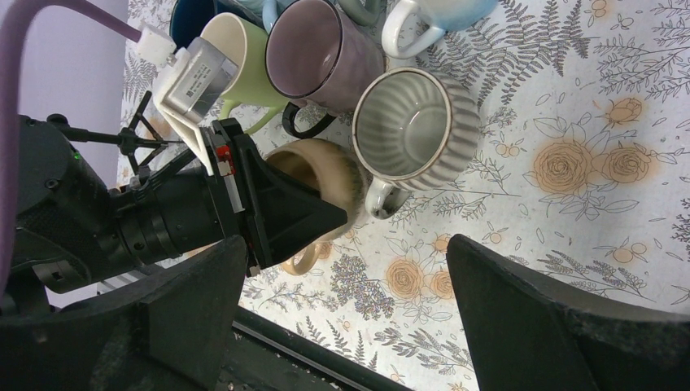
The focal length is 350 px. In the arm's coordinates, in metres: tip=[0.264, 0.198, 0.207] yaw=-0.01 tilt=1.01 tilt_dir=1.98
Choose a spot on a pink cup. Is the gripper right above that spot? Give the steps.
Pink cup: at (324, 57)
Where the gripper would land: (472, 221)
Offset right in the picture ≈ -0.155 m
Offset up in the picture ≈ 0.181 m
Picture right, in the arm's axes = (cos(yaw), sin(yaw)) = (cos(-0.01), sin(-0.01)) = (1.000, -0.010)
Picture up, in the arm's axes = (-sin(yaw), cos(yaw)) = (0.010, 1.000)
Move = offset right × picture right + offset up × picture up = -0.155 × (1.000, -0.010) + 0.181 × (0.010, 1.000) = (-0.153, 0.183) m
New position = tip + move = (0.264, 0.198) + (-0.153, 0.183) = (0.111, 0.381) m
Distance to move = √((-0.153)² + 0.183²) = 0.239 m
Lined up (within 0.02 m)? 0.239 ≥ 0.02, so no
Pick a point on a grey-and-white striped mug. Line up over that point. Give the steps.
Grey-and-white striped mug: at (415, 122)
Where the gripper would land: (472, 221)
Offset right in the picture ≈ -0.050 m
Offset up in the picture ≈ 0.096 m
Picture right, in the arm's axes = (cos(yaw), sin(yaw)) = (cos(-0.01), sin(-0.01)) = (1.000, -0.010)
Picture up, in the arm's axes = (-sin(yaw), cos(yaw)) = (0.010, 1.000)
Move = offset right × picture right + offset up × picture up = -0.050 × (1.000, -0.010) + 0.096 × (0.010, 1.000) = (-0.049, 0.097) m
New position = tip + move = (0.264, 0.198) + (-0.049, 0.097) = (0.215, 0.295) m
Distance to move = √((-0.049)² + 0.097²) = 0.109 m
Lined up already (within 0.02 m)? 0.109 ≥ 0.02, so no
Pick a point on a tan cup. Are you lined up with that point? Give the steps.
Tan cup: at (312, 159)
Where the gripper would land: (472, 221)
Offset right in the picture ≈ -0.107 m
Offset up in the picture ≈ 0.056 m
Picture right, in the arm's axes = (cos(yaw), sin(yaw)) = (cos(-0.01), sin(-0.01)) = (1.000, -0.010)
Picture up, in the arm's axes = (-sin(yaw), cos(yaw)) = (0.010, 1.000)
Move = offset right × picture right + offset up × picture up = -0.107 × (1.000, -0.010) + 0.056 × (0.010, 1.000) = (-0.106, 0.057) m
New position = tip + move = (0.264, 0.198) + (-0.106, 0.057) = (0.158, 0.255) m
Distance to move = √((-0.106)² + 0.057²) = 0.120 m
Lined up (within 0.02 m)? 0.120 ≥ 0.02, so no
